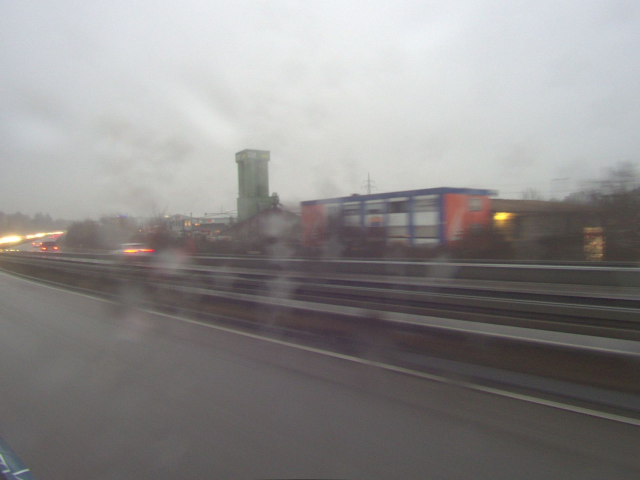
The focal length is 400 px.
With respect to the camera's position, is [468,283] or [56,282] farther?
[56,282]

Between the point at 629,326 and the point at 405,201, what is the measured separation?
44455 mm

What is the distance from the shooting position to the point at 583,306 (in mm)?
4765

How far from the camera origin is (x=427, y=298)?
19.2 feet

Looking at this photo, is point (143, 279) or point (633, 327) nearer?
point (633, 327)

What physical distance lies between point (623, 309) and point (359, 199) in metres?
49.8

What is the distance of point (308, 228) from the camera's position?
25836 mm

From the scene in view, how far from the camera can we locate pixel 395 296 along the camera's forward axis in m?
6.19

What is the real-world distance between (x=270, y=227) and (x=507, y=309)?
952 inches

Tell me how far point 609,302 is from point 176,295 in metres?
9.51

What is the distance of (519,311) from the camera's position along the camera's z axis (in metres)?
5.06

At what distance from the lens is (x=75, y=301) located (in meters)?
10.9

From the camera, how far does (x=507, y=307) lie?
202 inches

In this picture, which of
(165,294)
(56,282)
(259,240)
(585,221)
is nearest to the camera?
(165,294)

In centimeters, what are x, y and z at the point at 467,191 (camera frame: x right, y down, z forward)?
(1713, -551, 4709)

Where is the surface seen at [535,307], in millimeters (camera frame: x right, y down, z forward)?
(2636, 807, 4994)

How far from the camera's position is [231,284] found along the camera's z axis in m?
8.78

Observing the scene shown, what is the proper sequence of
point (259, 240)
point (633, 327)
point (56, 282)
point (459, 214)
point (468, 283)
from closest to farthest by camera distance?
point (633, 327) → point (468, 283) → point (56, 282) → point (259, 240) → point (459, 214)

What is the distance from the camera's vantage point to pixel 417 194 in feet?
153

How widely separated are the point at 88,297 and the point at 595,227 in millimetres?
19529

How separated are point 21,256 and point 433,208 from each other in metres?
38.2

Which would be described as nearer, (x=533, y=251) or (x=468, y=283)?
(x=468, y=283)

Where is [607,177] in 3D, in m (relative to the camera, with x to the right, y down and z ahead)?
(22.04, -4.72, 31.51)
